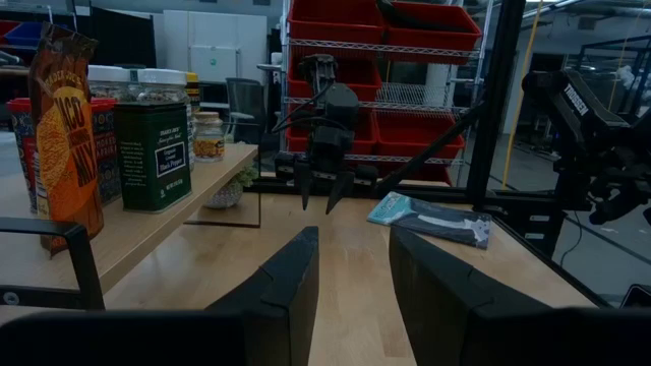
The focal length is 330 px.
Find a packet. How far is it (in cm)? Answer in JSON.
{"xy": [68, 202], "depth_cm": 18.9}
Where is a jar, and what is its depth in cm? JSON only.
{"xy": [209, 140], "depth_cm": 40.4}
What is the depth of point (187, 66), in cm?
457.5
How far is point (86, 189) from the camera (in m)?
0.201
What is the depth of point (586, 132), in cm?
62.7
